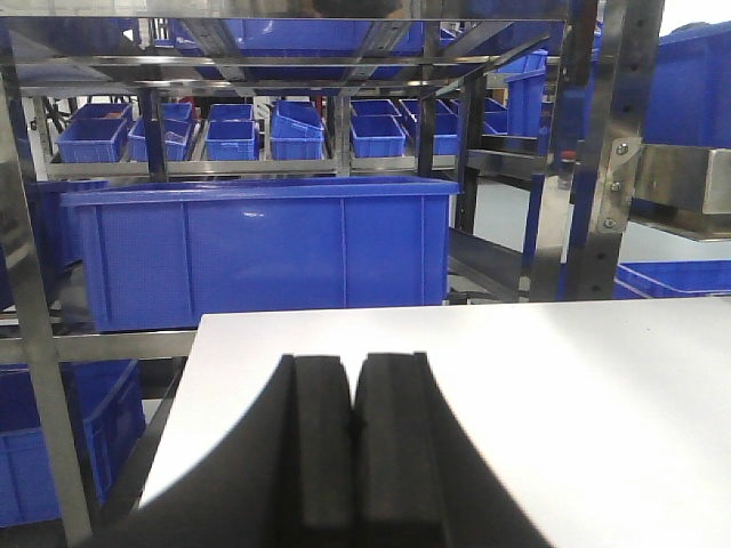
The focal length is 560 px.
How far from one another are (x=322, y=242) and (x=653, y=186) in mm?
417

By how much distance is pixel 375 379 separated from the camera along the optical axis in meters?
0.10

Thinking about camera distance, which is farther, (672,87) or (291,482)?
(672,87)

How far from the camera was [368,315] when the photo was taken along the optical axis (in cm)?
62.4

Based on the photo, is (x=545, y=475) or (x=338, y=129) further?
(x=338, y=129)

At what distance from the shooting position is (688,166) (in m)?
0.64

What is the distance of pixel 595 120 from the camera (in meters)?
0.73

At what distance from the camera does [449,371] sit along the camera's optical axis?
1.709 ft

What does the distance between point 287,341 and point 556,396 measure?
0.843 feet

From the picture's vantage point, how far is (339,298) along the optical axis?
27.97 inches

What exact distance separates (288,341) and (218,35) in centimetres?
48.9

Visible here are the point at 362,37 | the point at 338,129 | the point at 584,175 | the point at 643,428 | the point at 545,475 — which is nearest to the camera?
the point at 545,475

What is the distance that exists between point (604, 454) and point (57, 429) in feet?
2.19

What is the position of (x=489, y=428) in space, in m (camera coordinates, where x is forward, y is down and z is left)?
(0.443, 0.141, -0.108)

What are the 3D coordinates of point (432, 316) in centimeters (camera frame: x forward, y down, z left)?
(62.7, 7.6, -9.0)

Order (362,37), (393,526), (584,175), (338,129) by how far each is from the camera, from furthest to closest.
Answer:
(338,129) → (362,37) → (584,175) → (393,526)

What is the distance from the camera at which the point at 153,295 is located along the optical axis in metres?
0.69

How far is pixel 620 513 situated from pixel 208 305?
0.49 meters

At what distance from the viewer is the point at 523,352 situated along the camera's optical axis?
0.55 metres

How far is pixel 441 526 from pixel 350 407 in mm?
32

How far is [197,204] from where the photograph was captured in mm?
668

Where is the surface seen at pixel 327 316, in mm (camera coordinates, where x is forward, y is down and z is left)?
(622, 75, 27)
